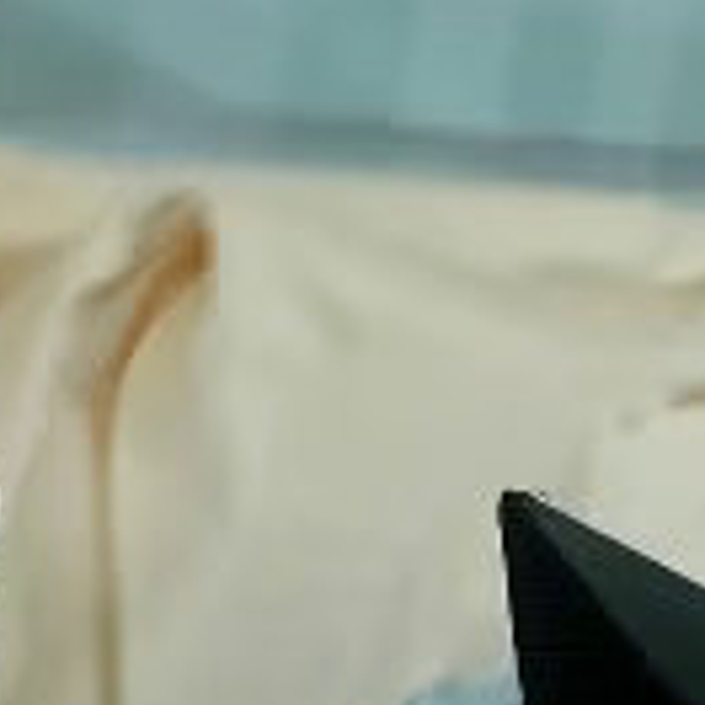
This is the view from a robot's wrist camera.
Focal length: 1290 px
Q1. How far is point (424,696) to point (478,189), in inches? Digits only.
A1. 6.2

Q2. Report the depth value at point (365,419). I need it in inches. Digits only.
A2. 12.5

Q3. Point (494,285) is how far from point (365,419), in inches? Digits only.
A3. 2.1

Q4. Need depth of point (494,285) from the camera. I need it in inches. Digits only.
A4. 13.3

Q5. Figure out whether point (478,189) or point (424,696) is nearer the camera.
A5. point (478,189)

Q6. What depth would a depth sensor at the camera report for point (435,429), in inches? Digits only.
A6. 13.4

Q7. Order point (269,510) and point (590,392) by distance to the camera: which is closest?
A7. point (269,510)

